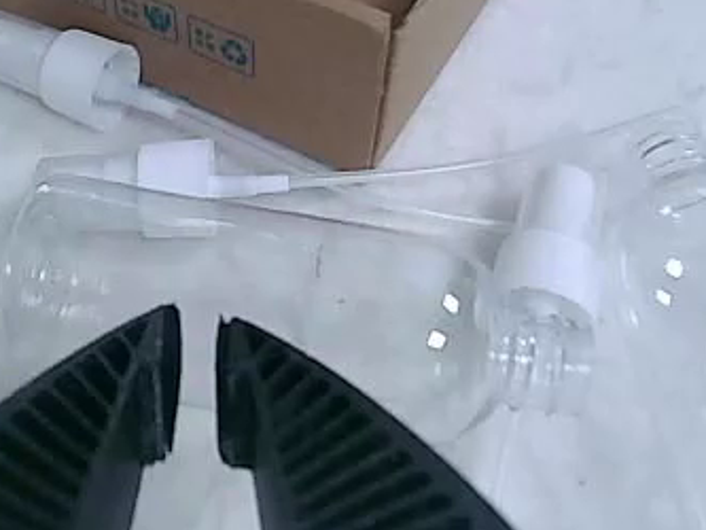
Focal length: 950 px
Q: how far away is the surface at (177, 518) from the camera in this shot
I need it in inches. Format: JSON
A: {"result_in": 7.7}
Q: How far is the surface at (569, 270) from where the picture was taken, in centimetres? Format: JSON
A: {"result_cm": 22.7}
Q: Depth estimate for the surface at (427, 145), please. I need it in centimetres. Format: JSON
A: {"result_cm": 24.9}
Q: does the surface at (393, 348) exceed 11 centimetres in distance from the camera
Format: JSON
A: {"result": true}
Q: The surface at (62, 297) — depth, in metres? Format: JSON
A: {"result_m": 0.219}
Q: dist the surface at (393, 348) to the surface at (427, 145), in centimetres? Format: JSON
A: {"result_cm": 5.9}
